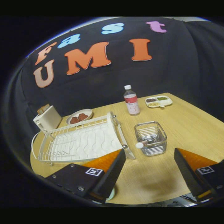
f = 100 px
[request] How far does the camera sit from the table at 193,130?
[reply] 29.1 centimeters, roughly.
[request] Seen from the camera, which is farther off, the bottle at 131,100 or the divided tray at 159,102?
[reply] The divided tray sits farther back.
[request] In this image, is the empty dish rack at 81,141 over 20 centimeters away from the camera? Answer yes or no.
[reply] Yes.
[request] Compute the depth of the spot at 90,98 in camera coordinates.
[reply] The depth is 80.2 centimeters.
